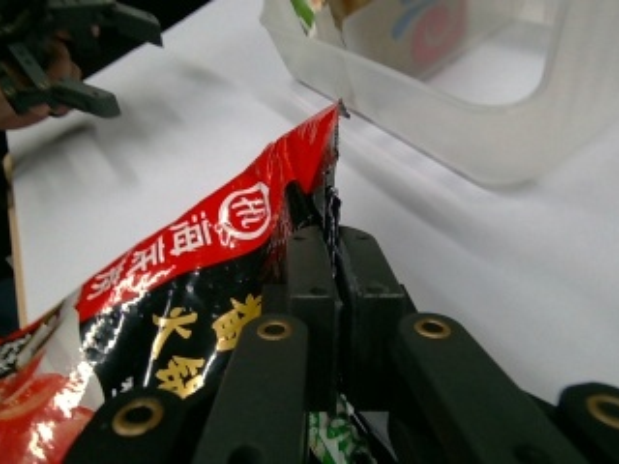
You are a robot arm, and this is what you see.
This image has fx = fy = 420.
Of the two, the point at (300, 256) and the point at (536, 97), the farther is the point at (536, 97).
Of the two, the point at (532, 198) and the point at (383, 161), the farther is the point at (383, 161).
Of the two, the point at (14, 312) and the point at (478, 267), the farther is the point at (14, 312).
The segment joining the point at (478, 267) and the point at (300, 256) has a length of 11 cm.
As far as I can tell, the point at (28, 182) is 37 cm from the camera.
